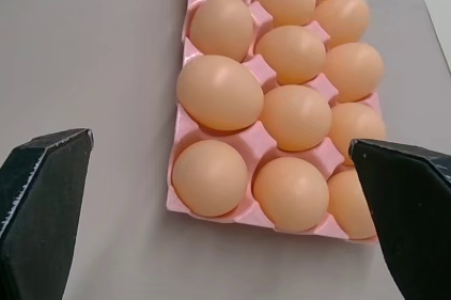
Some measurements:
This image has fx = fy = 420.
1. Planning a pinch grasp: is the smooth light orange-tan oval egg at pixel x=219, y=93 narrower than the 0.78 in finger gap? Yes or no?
No
